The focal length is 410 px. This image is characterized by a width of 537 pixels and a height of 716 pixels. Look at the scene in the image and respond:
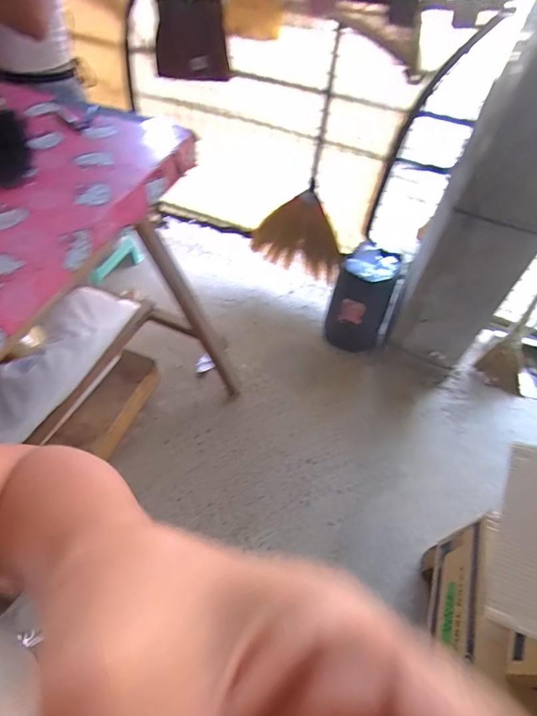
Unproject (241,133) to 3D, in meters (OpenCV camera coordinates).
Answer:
(-0.104, -0.864, 1.564)

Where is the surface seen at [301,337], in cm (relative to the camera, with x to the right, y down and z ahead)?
(14.2, -9.0, 175.0)

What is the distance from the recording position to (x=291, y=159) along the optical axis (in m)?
1.570

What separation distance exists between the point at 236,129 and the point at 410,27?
666 millimetres

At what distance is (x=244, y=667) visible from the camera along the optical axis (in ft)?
0.252

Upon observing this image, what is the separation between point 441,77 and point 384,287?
2.386 ft

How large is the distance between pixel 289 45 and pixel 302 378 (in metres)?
1.156

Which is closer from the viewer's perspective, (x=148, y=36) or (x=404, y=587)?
(x=404, y=587)

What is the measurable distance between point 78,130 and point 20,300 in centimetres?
57.6

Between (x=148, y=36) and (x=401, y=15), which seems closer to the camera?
(x=401, y=15)

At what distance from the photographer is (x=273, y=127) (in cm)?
150.8

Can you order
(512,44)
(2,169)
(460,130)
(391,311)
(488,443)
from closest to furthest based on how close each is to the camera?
(2,169), (512,44), (460,130), (488,443), (391,311)

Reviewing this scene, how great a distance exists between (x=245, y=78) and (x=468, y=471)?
1575mm

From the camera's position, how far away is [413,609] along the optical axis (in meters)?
1.162

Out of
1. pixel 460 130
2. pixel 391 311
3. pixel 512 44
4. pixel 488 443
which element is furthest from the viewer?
pixel 391 311

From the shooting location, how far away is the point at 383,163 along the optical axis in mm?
1472

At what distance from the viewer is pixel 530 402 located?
167.4 cm

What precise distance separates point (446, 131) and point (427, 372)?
86.9 centimetres

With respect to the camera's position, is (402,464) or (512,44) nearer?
(512,44)

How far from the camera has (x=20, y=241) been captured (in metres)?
0.724

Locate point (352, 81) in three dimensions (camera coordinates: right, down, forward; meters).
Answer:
(0.268, -0.884, 1.302)

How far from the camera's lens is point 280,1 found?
3.814 ft

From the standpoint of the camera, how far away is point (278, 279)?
202.9 centimetres
